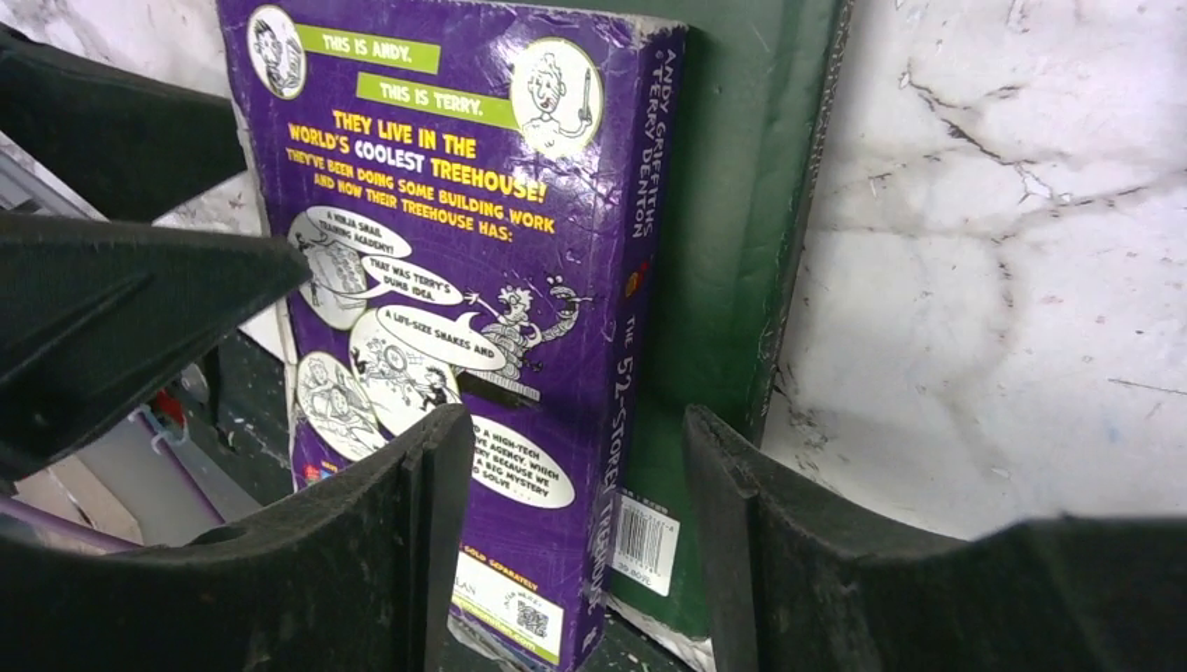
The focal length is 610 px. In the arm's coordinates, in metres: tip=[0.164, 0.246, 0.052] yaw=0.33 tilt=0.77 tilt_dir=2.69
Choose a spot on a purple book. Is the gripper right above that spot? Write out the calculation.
Purple book: pixel (459, 122)
Where the gripper would land: (589, 408)
Gap right in the image: about -0.030 m
Gap up in the image: about 0.069 m
Image right, in the arm's axes = (cos(yaw), sin(yaw)) = (cos(0.33), sin(0.33)) = (0.946, 0.324)
Image up, in the arm's axes = (-sin(yaw), cos(yaw)) = (-0.324, 0.946)
Move = gap right * image right + gap up * image up = -0.030 * (0.946, 0.324) + 0.069 * (-0.324, 0.946) = (-0.051, 0.056) m
New position = tip + move = (0.164, 0.246) + (-0.051, 0.056) = (0.113, 0.302) m
Length of the move = sqrt((-0.051)^2 + 0.056^2) = 0.076 m
Lined up (within 0.02 m)? 0.076 >= 0.02, so no
